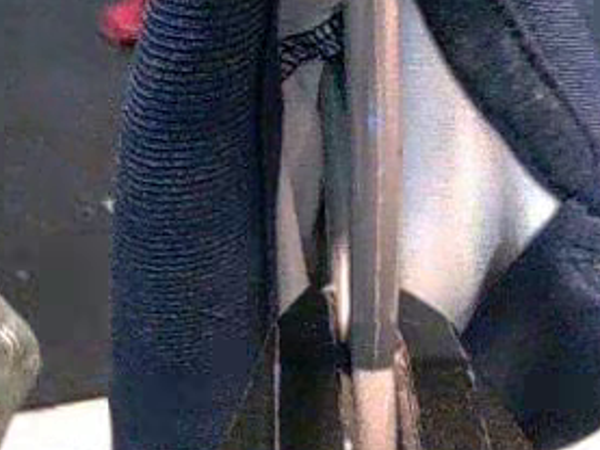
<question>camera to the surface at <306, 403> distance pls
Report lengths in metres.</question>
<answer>0.081 metres, roughly.</answer>
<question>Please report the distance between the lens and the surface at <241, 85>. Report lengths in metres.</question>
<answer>The depth is 0.101 metres.</answer>
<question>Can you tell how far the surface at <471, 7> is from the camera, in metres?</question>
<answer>I'd say 0.109 metres.</answer>
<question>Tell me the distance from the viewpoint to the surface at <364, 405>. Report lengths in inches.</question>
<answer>The depth is 3.3 inches.</answer>
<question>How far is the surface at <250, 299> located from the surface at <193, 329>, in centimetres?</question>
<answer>It's about 0.9 centimetres.</answer>
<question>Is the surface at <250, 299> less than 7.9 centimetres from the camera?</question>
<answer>no</answer>
